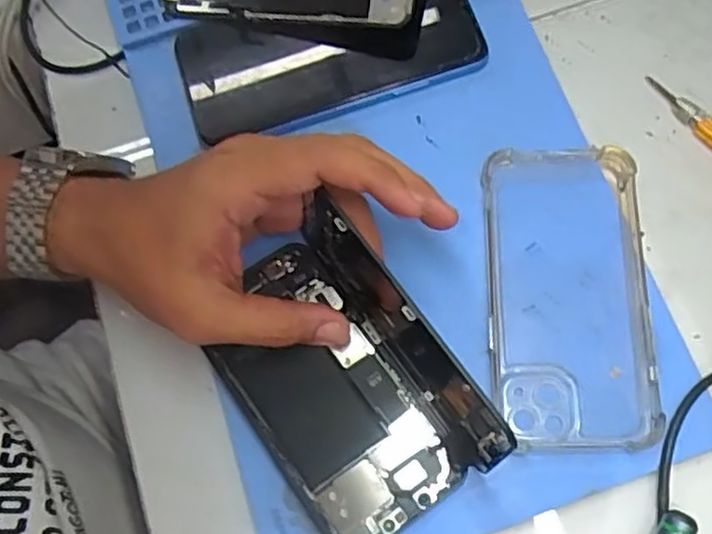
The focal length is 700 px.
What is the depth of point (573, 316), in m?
0.332
